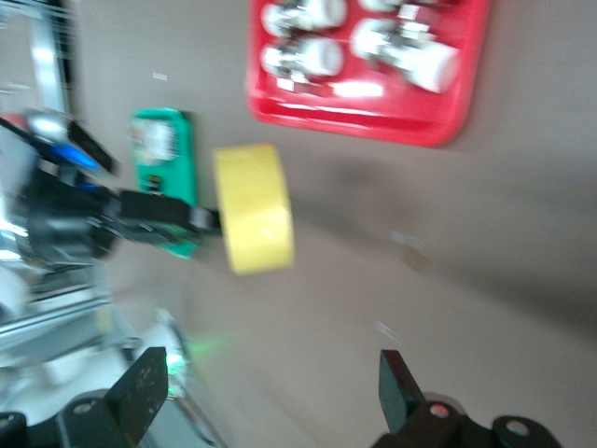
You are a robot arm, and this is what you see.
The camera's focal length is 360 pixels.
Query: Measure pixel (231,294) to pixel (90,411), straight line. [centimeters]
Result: 66.7 centimeters
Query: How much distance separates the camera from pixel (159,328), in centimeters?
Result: 104.4 centimeters
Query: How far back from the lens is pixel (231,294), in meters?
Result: 0.760 meters
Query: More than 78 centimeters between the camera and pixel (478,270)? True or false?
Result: false
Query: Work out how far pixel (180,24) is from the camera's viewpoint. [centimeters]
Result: 72.6 centimeters
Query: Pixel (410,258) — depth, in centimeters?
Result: 43.1 centimeters
